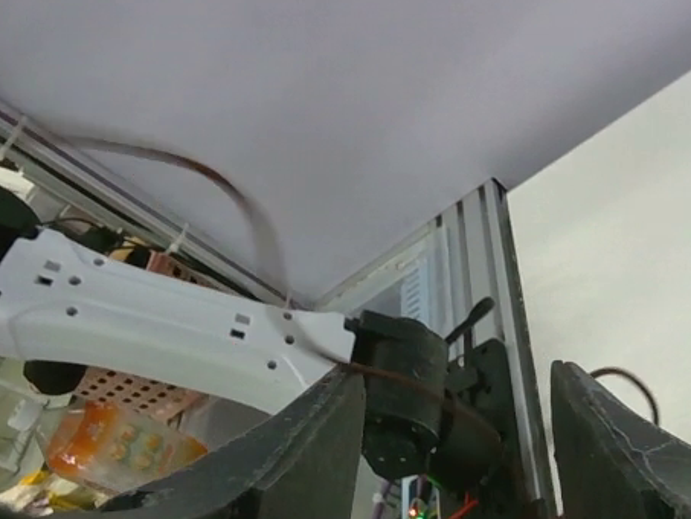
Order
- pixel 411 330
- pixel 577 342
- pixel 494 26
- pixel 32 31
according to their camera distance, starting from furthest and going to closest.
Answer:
1. pixel 32 31
2. pixel 494 26
3. pixel 577 342
4. pixel 411 330

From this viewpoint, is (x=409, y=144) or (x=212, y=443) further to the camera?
(x=212, y=443)

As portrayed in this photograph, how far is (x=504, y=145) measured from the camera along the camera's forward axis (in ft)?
2.15

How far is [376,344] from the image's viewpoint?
1.340ft

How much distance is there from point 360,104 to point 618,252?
0.28m

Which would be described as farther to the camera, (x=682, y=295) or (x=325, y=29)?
(x=325, y=29)

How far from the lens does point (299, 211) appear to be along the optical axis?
2.412ft

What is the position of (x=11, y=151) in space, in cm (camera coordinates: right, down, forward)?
(-30.8, -9.9, 68.7)

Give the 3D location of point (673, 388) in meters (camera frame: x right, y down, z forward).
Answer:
(0.207, 0.081, 0.386)

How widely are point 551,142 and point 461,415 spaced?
33.8cm

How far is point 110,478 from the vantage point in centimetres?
70.9

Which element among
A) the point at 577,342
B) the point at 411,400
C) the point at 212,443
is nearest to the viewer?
the point at 411,400

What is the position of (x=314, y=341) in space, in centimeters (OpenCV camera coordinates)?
(-1.7, 4.9, 40.2)

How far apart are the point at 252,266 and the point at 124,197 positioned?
15.4cm

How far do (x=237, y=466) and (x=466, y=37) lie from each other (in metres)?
0.56

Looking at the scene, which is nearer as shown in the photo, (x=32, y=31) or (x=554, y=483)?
(x=554, y=483)

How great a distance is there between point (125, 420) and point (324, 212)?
0.31 meters

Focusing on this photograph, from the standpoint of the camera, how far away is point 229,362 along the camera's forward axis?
0.39 metres

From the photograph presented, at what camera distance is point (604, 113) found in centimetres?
61.9

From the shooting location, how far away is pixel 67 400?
31.12 inches

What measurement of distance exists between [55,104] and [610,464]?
0.68 meters

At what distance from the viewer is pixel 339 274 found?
79.5 cm

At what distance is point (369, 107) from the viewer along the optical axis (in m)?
0.64
